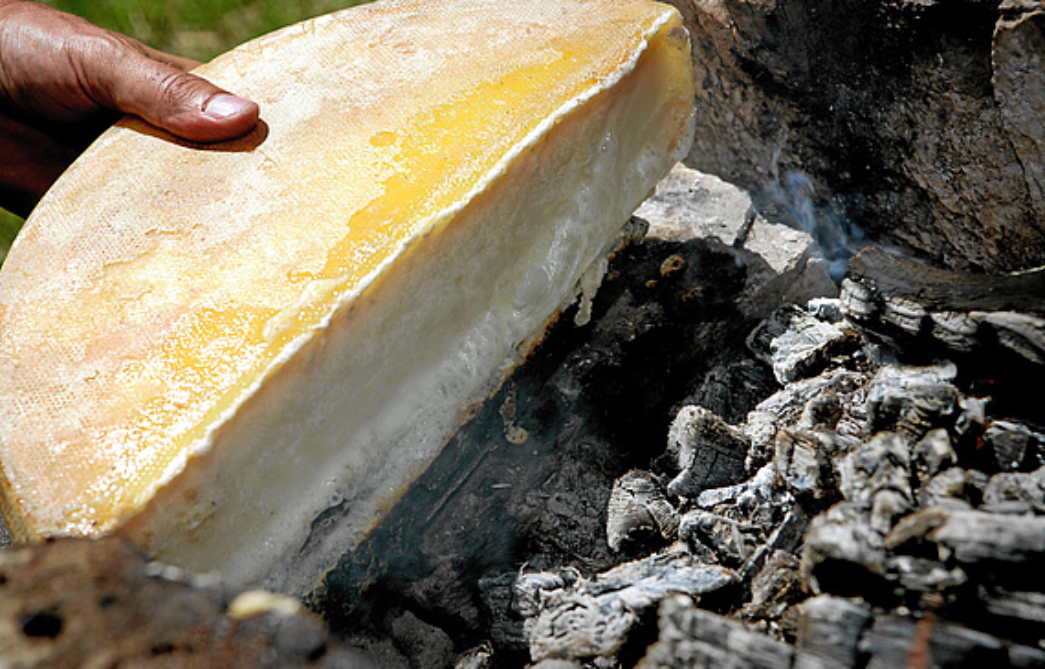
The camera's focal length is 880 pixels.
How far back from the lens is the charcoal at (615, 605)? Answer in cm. 34.6
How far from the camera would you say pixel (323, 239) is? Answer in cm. 36.0
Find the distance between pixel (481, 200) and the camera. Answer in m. 0.376
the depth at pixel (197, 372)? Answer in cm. 33.4
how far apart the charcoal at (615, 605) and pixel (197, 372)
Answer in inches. 7.3
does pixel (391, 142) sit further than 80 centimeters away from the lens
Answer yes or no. No.
